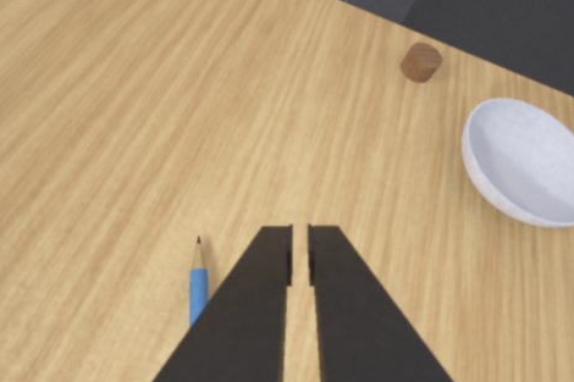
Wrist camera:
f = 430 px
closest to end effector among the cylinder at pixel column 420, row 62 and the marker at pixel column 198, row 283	marker
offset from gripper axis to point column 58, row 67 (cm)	23.7 left, 4.8 up
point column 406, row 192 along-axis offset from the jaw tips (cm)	30.8
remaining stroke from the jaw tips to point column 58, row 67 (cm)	30.4
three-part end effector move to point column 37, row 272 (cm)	19.5 left, 10.2 down, 17.3 forward
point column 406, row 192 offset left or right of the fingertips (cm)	11.0 right
